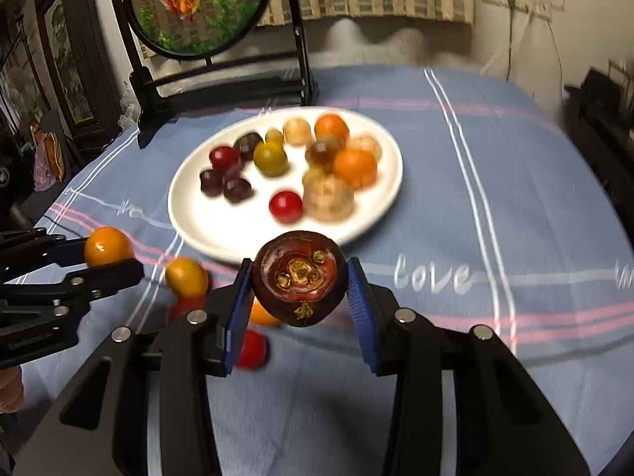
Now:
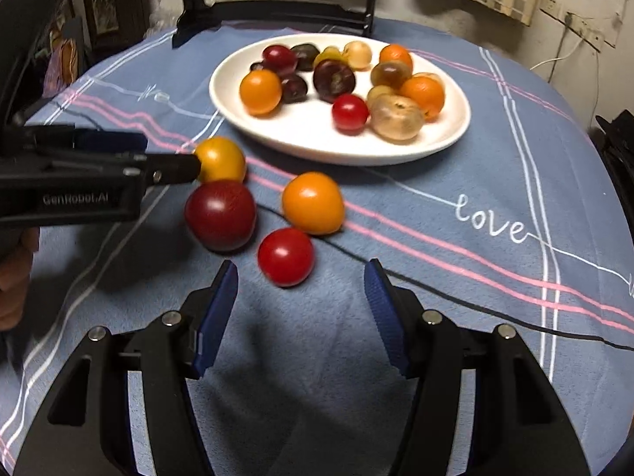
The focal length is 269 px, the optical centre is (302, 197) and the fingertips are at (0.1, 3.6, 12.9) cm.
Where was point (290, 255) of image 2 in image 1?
[250, 351]
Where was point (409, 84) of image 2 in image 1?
[339, 158]
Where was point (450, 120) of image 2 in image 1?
[386, 179]
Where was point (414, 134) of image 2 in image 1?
[346, 212]
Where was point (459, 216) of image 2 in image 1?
[398, 282]
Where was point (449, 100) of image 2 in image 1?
[385, 156]
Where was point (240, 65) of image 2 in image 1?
[192, 173]
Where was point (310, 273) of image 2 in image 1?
[264, 361]
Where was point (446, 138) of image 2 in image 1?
[381, 202]
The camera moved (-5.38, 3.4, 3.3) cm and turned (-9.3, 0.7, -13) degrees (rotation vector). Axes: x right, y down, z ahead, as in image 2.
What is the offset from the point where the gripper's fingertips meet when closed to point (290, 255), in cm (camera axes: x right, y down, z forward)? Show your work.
Same point in image 1: (250, 351)
Lens distortion: too large to triangulate
Depth ≈ 13.3 cm
Right of the camera = (x − centre x) × depth ÷ focal length = (290 − 302) × 13.3 ÷ 269 = -0.6 cm
Down from the camera = (y − centre y) × depth ÷ focal length = (255 − 197) × 13.3 ÷ 269 = 2.9 cm
Offset = (right, down, depth) − fingertips = (-0.6, 2.9, 13.3) − (0.1, 3.6, 12.9) = (-0.7, -0.7, 0.4) cm
Between the fingers? maybe
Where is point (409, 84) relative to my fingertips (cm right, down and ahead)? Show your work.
Same point in image 1: (339, 158)
Lens distortion: too large to triangulate
Depth ≈ 21.4 cm
Right of the camera ≈ 9.6 cm
Down from the camera ≈ -10.2 cm
Offset = (right, down, depth) − fingertips = (9.6, -10.2, 21.4) − (0.1, 3.6, 12.9) = (9.5, -13.8, 8.5) cm
Between the fingers? no
